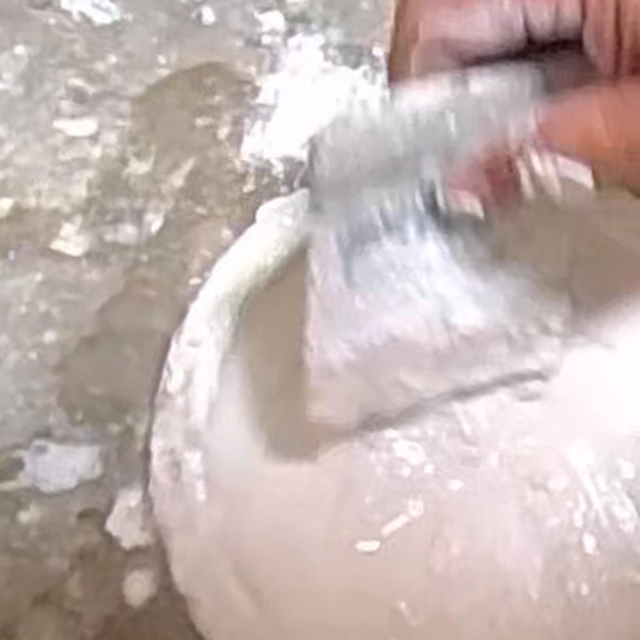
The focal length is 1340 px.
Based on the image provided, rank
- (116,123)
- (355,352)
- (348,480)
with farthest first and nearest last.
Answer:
(116,123), (348,480), (355,352)

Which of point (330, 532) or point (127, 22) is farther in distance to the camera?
point (127, 22)

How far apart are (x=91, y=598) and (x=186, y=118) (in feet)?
0.495

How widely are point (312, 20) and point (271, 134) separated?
0.045 meters

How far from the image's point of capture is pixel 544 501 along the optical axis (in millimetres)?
390

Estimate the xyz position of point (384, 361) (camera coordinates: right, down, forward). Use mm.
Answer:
(17, 11, 353)

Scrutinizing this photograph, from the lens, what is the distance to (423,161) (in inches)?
12.17

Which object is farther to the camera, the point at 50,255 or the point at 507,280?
the point at 50,255

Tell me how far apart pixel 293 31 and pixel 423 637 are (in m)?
0.198

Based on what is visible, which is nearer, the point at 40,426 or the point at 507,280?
the point at 507,280

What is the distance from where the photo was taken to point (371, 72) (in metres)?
0.440

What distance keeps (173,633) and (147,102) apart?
0.541 ft

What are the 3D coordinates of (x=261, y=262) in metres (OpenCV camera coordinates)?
(-0.018, -0.017, 0.400)

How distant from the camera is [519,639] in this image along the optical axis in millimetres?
376

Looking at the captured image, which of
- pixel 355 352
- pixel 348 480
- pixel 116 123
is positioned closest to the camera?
pixel 355 352

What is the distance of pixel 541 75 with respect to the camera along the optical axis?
0.988 ft

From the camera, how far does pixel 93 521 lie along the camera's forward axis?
15.45 inches

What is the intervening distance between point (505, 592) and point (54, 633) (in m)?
0.126

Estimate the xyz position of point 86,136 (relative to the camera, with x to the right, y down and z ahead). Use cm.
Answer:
(-7.4, -5.8, 42.4)

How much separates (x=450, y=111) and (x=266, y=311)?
0.116m

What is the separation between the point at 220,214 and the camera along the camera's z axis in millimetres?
419

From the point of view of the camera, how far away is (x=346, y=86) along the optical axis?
0.438m

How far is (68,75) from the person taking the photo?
43.0 cm
